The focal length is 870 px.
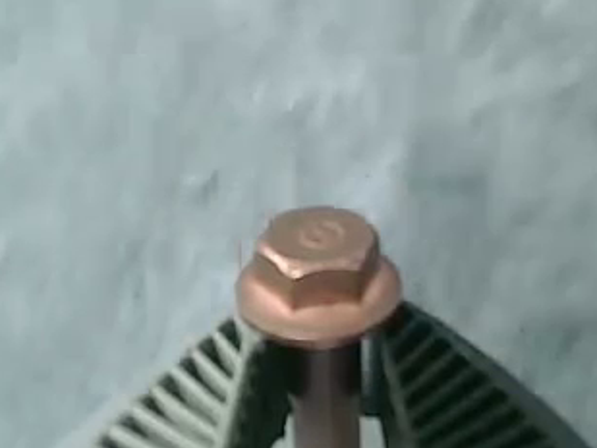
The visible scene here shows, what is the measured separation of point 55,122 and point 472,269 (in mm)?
110

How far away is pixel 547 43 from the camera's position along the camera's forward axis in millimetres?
203

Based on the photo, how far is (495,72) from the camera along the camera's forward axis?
204 millimetres

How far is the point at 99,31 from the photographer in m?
0.230

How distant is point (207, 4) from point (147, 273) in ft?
0.234

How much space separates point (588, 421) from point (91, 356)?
4.33 inches

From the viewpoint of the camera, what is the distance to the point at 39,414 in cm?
20.3

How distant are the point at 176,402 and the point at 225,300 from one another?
93 mm

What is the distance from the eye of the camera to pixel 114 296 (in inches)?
8.11

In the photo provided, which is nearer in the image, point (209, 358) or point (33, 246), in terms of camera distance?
point (209, 358)

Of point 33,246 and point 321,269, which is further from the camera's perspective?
point 33,246

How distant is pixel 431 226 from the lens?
0.195 m

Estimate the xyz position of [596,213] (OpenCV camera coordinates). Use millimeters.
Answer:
(66, -2, 187)

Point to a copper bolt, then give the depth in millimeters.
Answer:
[321,277], 114 millimeters

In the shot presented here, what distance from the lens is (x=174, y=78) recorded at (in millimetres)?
221

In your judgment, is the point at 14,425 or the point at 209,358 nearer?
the point at 209,358

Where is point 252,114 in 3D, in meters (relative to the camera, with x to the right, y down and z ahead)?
(-0.011, -0.027, 0.214)

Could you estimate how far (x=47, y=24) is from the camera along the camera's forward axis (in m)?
0.235
